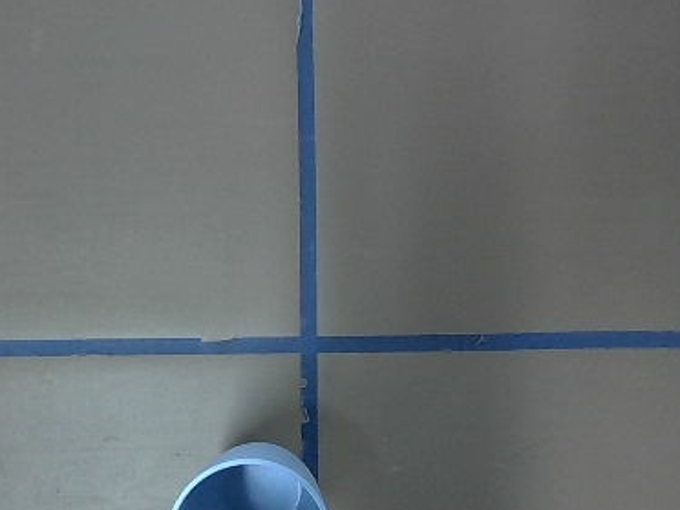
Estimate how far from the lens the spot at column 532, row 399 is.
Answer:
0.502 metres
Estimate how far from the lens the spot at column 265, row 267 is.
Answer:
0.498 metres
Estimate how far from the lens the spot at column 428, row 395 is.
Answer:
0.500 metres
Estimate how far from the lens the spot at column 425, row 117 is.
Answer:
0.503 metres
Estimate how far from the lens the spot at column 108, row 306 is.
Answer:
0.494 metres
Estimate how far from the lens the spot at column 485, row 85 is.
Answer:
0.505 metres
